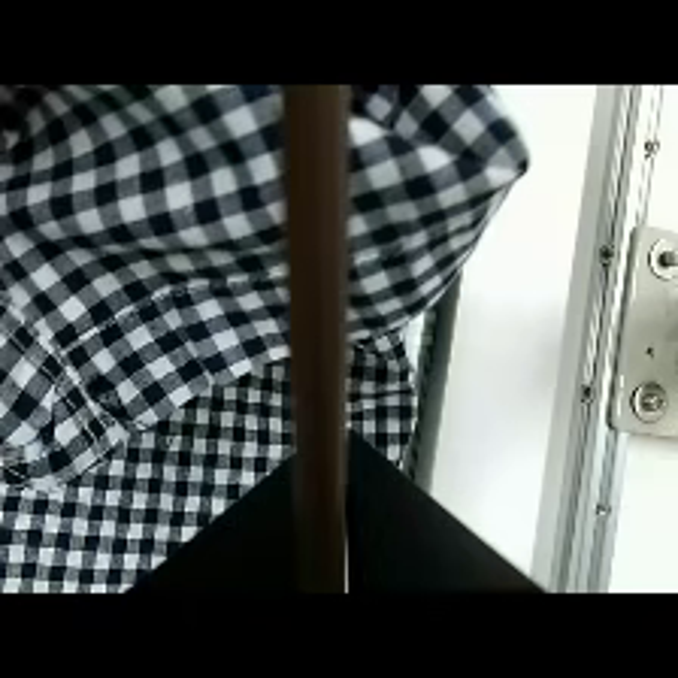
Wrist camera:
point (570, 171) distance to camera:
35.8 centimeters
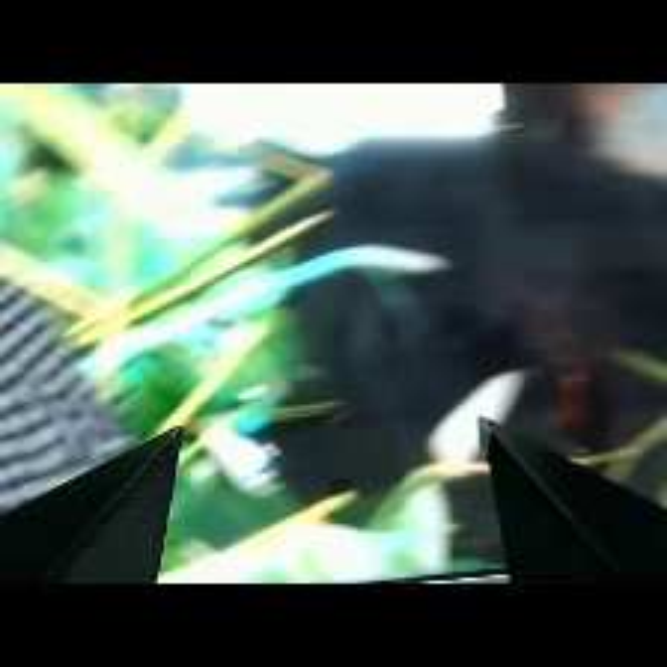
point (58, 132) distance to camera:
39.4 centimeters
